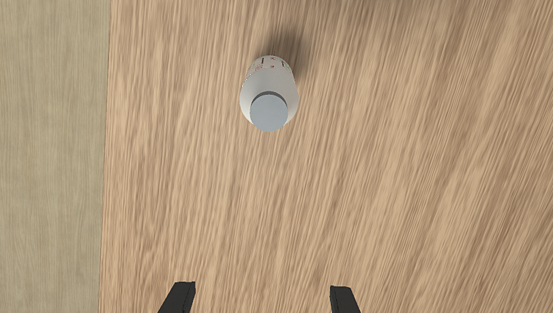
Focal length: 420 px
the spot at 367,166 → the bottle seen at 268,93 length: 22.1 cm
the bottle seen at 268,93 range from camera: 32.7 cm
direct distance the spot at 290,285–the spot at 155,67: 32.6 cm
line length the spot at 300,4 to the spot at 79,176: 110.4 cm
measured depth of the spot at 20,209: 135.3 cm
the spot at 290,285 vs the spot at 300,4 nearer camera: The spot at 300,4
